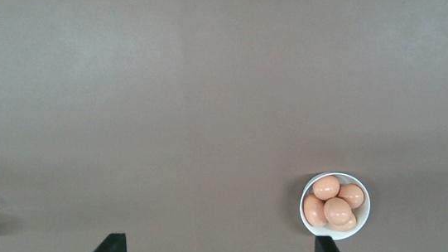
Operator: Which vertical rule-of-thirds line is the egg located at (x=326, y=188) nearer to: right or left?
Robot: Right.
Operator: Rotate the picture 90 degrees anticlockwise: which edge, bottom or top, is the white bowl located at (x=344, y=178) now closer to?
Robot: Top.
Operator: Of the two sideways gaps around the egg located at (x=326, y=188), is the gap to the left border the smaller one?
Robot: No.
